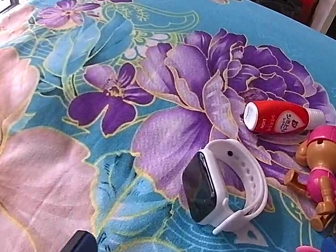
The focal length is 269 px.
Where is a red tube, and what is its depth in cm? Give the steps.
Location: (278, 117)
Edges: (283, 101), (283, 134)
Size in the image = 134 - 101 = 33 px
Actual size ~ 2.6 cm
Distance from the camera = focal length * actual size / size in the image = 269 * 2.6 / 33 = 21.2 cm
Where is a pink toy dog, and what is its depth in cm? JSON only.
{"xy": [326, 178], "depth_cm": 16.8}
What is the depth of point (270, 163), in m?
0.199
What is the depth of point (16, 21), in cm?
22.8
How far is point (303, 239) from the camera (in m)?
0.167
